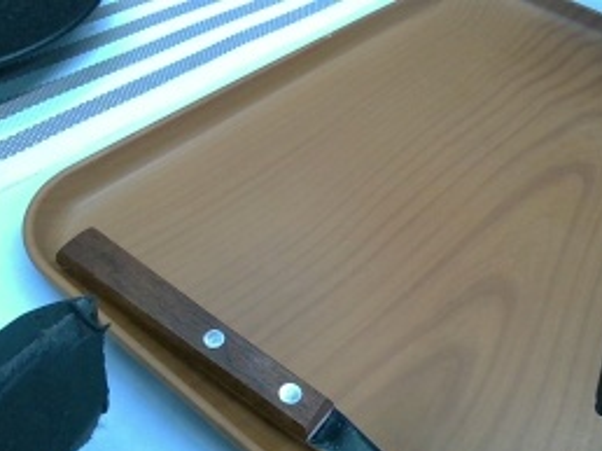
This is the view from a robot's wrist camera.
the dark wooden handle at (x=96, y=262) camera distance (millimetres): 156
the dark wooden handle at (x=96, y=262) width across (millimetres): 14
